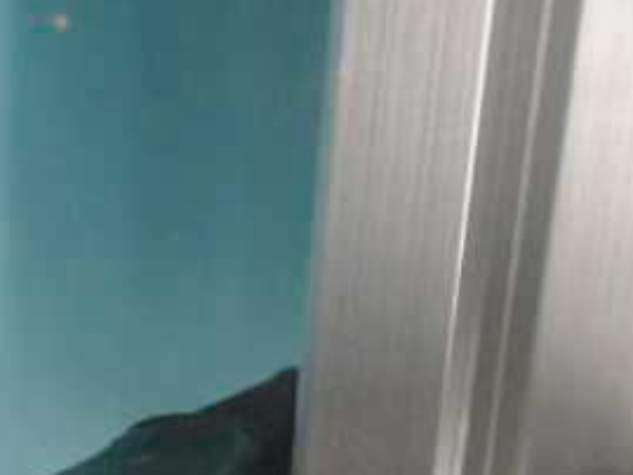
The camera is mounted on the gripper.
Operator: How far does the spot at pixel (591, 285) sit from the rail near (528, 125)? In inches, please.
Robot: Somewhere around 0.5 inches.
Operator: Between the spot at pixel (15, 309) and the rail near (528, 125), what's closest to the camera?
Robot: Looks like the rail near (528, 125).
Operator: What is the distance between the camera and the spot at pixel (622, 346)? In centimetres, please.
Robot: About 11.2 centimetres from the camera.
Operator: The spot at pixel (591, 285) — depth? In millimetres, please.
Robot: Somewhere near 111 millimetres.
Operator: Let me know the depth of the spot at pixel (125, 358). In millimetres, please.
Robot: That's 247 millimetres.
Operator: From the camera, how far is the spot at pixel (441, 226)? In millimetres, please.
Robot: 112 millimetres from the camera.
